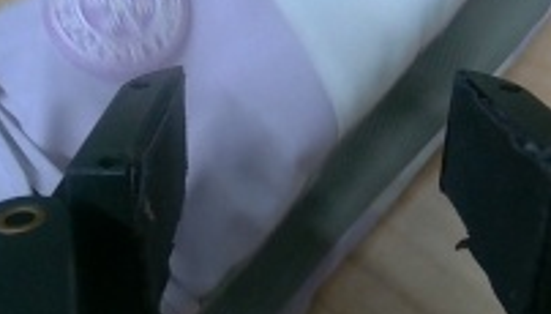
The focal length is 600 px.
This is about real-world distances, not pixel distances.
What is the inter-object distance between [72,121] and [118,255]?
0.139 ft

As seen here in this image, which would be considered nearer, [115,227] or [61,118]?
[115,227]

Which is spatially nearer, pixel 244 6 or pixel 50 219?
pixel 50 219

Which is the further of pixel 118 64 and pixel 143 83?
pixel 118 64

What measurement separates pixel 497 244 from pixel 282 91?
0.050 meters

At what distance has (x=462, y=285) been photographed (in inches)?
6.41

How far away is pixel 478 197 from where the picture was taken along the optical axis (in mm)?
92

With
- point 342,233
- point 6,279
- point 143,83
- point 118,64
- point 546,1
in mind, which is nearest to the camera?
point 6,279

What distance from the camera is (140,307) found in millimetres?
75

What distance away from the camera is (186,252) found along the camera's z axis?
96 millimetres

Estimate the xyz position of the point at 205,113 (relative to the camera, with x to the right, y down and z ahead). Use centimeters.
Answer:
(-1.4, -0.9, 11.5)

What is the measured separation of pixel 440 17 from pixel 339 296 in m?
0.078

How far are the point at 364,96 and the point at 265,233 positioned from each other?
3.6 centimetres

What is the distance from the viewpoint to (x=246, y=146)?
11.0cm

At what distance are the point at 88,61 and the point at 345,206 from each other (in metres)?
0.071

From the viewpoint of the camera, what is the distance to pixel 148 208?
0.246 feet

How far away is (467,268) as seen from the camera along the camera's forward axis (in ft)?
0.539

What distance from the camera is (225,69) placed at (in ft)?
0.398

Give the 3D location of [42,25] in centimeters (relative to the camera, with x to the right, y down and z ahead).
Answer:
(-4.9, -2.8, 12.2)

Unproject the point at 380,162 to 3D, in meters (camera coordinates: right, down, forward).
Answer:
(0.027, 0.001, 0.154)

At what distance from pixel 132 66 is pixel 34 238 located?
5.6 centimetres

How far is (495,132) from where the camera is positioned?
85 millimetres

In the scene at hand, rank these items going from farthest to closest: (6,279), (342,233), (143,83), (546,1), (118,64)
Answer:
(546,1), (342,233), (118,64), (143,83), (6,279)
